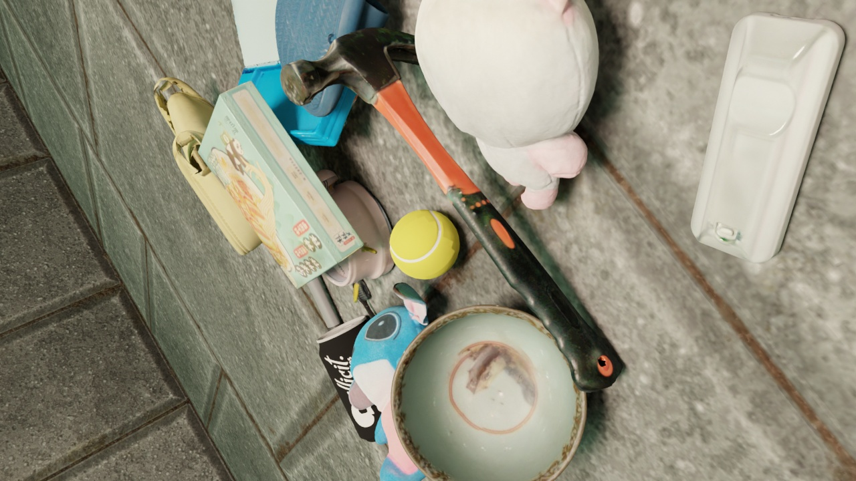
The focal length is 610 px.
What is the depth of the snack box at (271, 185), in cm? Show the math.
Edge pixels: (218, 96), (336, 264)
Physical size across the view ≈ 21.5 cm
Size in the image = sqrt((336 - 218)^2 + (264 - 96)^2) = 205 px
Depth = focal length * physical size / size in the image = 610 * 21.5 / 205 = 64.0 cm
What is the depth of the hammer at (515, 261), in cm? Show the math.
Edge pixels: (302, 59), (619, 376)
Physical size across the view ≈ 34.3 cm
Size in the image = sqrt((619 - 302)^2 + (376 - 59)^2) = 448 px
Depth = focal length * physical size / size in the image = 610 * 34.3 / 448 = 46.7 cm
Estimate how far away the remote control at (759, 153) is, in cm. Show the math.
Edge pixels: (798, 18), (726, 253)
Physical size across the view ≈ 13.1 cm
Size in the image = sqrt((798 - 726)^2 + (253 - 18)^2) = 246 px
Depth = focal length * physical size / size in the image = 610 * 13.1 / 246 = 32.5 cm
